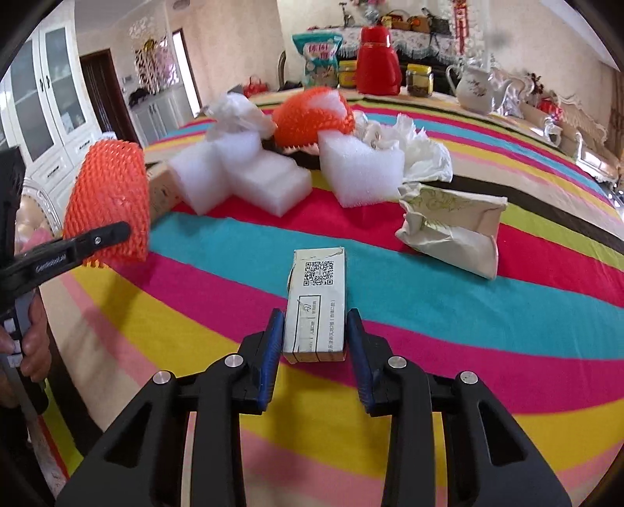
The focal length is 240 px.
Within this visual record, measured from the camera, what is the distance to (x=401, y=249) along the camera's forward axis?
0.179 m

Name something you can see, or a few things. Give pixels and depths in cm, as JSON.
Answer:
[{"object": "crumpled paper bag", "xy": [456, 230], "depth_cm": 15.1}]

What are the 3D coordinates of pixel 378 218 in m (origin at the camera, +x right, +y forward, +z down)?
(0.057, 0.206, -0.034)

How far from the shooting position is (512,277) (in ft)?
0.474

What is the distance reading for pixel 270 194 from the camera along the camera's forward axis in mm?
216

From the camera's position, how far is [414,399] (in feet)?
0.184

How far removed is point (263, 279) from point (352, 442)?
0.126m

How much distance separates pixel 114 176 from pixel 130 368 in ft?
0.544

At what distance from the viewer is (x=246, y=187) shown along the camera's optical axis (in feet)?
0.756

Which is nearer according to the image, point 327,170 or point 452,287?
point 452,287

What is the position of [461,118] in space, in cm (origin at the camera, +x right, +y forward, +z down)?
(36.1, 43.1, -34.0)

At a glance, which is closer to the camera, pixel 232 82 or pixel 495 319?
pixel 495 319

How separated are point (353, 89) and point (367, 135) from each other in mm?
606

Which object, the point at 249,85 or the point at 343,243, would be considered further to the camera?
the point at 249,85

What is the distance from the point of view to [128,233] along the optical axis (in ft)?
0.531

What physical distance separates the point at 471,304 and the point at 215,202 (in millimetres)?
263

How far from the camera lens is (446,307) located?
0.459ft

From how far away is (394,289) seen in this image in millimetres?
156
